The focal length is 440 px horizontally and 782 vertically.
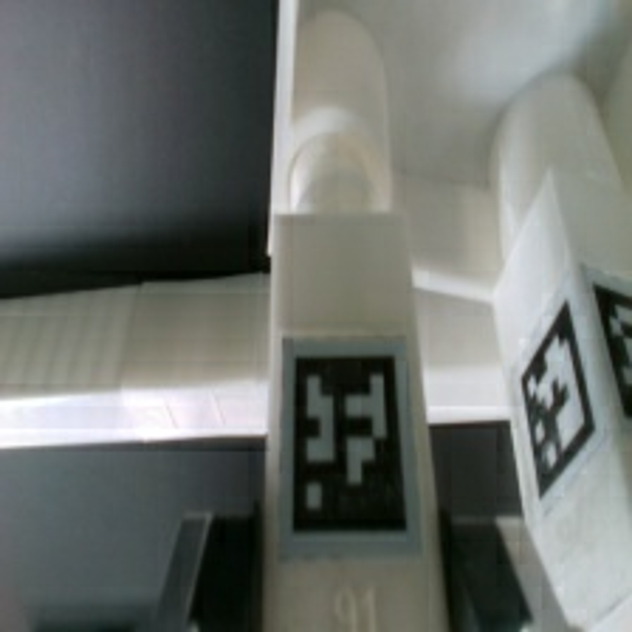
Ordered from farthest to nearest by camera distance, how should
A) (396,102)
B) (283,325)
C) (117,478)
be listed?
(117,478) > (396,102) > (283,325)

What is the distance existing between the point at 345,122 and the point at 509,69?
6.4 centimetres

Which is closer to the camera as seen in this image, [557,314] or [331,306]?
[331,306]

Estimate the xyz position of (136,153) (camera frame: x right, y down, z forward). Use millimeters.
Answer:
(-63, -30, 153)

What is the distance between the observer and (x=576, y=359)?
0.11 metres

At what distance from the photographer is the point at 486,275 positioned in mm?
144

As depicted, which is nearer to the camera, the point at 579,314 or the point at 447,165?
the point at 579,314

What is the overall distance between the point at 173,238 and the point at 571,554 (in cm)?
14.1

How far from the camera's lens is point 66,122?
148 mm

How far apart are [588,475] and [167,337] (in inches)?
5.42

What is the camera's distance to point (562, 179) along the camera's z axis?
0.12 m

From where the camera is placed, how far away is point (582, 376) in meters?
0.10

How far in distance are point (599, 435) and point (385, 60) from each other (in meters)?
0.08

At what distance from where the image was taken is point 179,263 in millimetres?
176

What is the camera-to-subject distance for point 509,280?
134mm

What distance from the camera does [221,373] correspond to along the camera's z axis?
16.0 centimetres

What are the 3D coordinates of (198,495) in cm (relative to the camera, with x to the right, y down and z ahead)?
(-7.3, 6.2, 26.6)

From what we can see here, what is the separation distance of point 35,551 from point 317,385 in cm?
31.8

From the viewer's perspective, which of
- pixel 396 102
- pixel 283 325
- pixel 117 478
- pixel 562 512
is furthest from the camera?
pixel 117 478

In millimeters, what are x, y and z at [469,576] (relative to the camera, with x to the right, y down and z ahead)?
(23, 23, 69)

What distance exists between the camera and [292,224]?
86 millimetres

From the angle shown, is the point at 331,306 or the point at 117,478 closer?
the point at 331,306

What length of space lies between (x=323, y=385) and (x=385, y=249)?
20 mm
